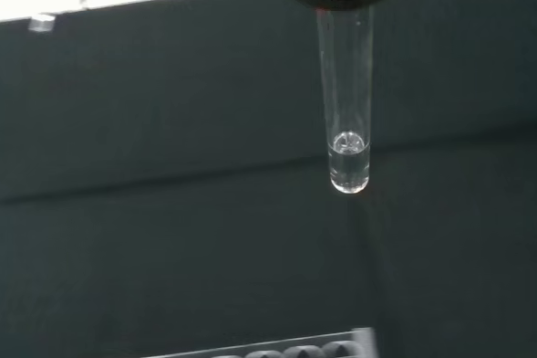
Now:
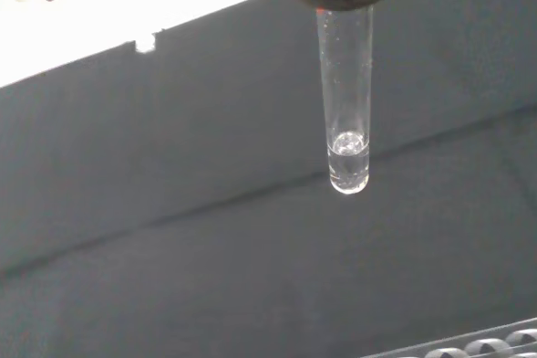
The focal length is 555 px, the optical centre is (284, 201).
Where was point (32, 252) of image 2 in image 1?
out of view
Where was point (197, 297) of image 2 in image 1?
[15, 282]
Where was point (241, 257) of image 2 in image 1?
[72, 250]
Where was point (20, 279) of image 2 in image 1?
out of view
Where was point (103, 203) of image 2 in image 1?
out of view
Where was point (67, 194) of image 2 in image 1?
out of view
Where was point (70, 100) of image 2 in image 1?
out of view
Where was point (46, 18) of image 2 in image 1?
out of view
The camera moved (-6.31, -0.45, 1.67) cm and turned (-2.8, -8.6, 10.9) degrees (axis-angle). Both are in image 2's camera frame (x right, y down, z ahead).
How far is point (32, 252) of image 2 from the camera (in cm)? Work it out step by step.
In image 1: out of view, so can't triangulate
Depth by eye ≈ 59.3 cm
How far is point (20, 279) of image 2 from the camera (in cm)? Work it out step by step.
In image 1: out of view, so can't triangulate
Depth by eye ≈ 57.4 cm
